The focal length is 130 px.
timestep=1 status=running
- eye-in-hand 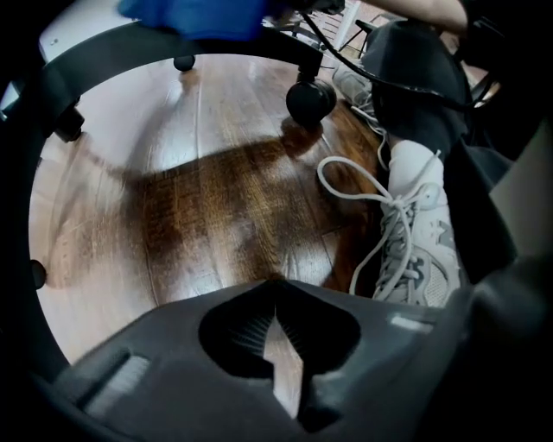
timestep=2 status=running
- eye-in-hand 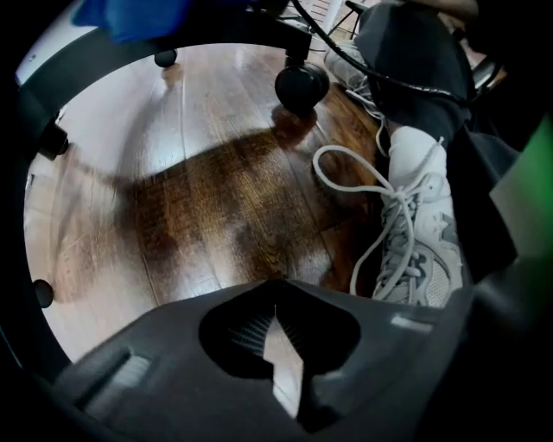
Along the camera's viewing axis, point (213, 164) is 11.8 cm out.
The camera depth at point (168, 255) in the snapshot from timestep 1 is 9.6 cm.
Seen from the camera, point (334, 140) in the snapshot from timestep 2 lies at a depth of 14.8 cm.
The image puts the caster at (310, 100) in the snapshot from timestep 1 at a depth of 13.1 cm.
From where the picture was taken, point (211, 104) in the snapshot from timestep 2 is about 13.4 cm away.
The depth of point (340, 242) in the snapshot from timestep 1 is 12.5 cm.
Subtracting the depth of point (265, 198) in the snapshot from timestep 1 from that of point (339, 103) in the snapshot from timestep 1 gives 8.7 cm.
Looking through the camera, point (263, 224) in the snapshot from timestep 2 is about 11.4 cm away.
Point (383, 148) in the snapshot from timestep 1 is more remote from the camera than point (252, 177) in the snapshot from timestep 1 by 5.0 cm.
